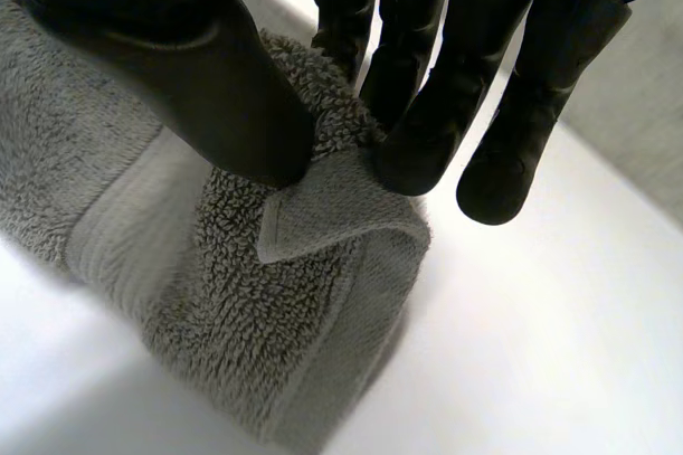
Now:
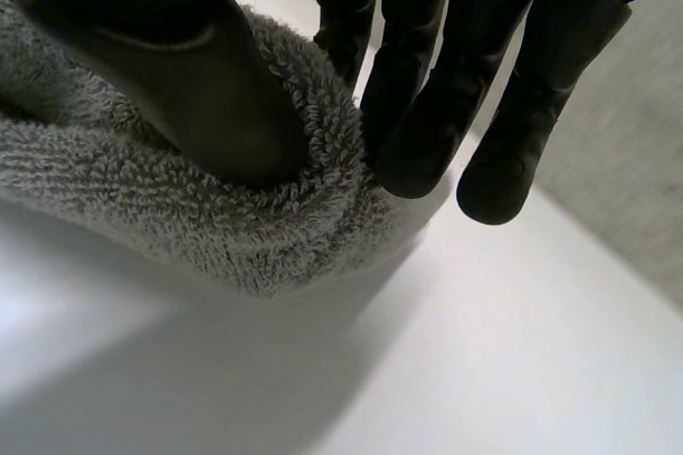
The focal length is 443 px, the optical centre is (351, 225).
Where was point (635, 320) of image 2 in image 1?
[627, 233]
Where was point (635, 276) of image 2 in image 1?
[645, 201]
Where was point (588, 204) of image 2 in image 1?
[604, 132]
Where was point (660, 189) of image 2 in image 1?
[675, 115]
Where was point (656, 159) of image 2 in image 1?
[674, 85]
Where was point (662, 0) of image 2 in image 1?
out of view
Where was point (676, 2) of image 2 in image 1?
out of view
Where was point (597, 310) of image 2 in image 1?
[587, 219]
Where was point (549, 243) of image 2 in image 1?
[553, 163]
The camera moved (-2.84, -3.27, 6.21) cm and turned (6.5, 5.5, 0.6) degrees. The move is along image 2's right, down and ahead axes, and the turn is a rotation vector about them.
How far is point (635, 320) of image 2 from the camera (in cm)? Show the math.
Match in image 1: (627, 233)
Lens distortion: small
Corrected for the turn = (627, 233) rotated by (-6.5, -5.5, -0.6) degrees = (573, 279)
Parallax in x = 573 - 635 = -62 px
Pixels from centre = 573 - 351 = 222 px
Depth = (focal length * move right - pixels from centre * move ahead) / parallax = (443 * (-2.84) - 222 * 6.21) / (-62) = (-1258.12 - 1378.62) / (-62) = -2636.74 / (-62) = 42.5 cm
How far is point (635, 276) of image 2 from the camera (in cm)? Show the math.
Match in image 1: (645, 201)
Lens distortion: small
Corrected for the turn = (645, 201) rotated by (-6.5, -5.5, -0.6) degrees = (587, 249)
Parallax in x = 587 - 635 = -48 px
Pixels from centre = 587 - 351 = 236 px
Depth = (focal length * move right - pixels from centre * move ahead) / parallax = (443 * (-2.84) - 236 * 6.21) / (-48) = (-1258.12 - 1465.56) / (-48) = -2723.68 / (-48) = 56.7 cm
